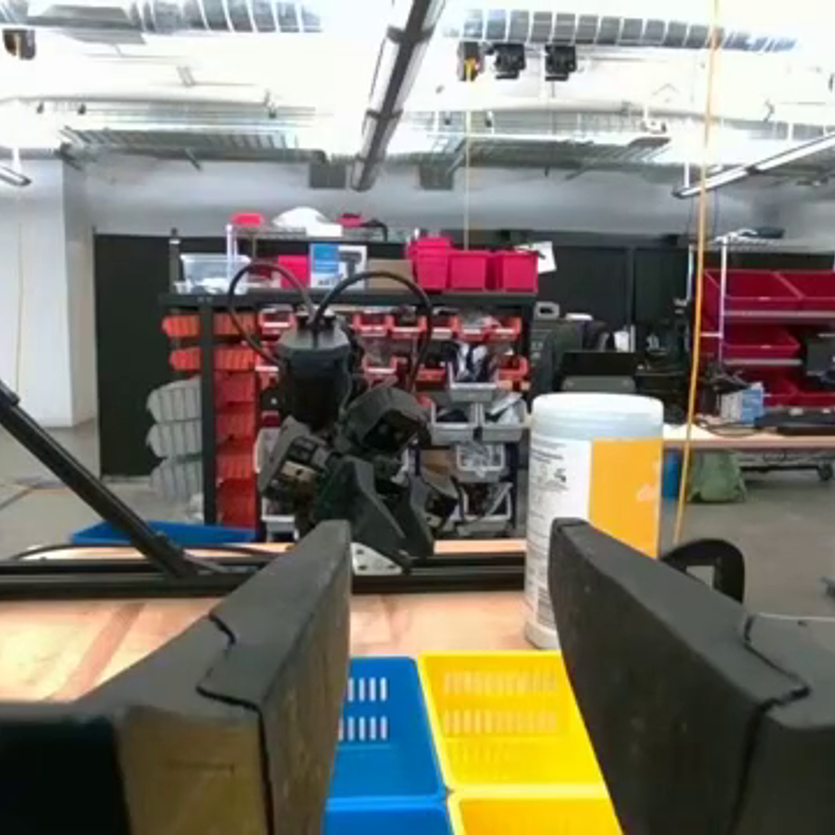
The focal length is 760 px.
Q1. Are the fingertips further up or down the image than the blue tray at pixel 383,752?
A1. up

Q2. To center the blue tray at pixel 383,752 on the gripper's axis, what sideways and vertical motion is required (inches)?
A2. left 0.3, down 12.3

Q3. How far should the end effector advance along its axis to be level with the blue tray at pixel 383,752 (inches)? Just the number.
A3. 11.0

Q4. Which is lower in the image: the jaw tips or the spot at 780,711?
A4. the spot at 780,711

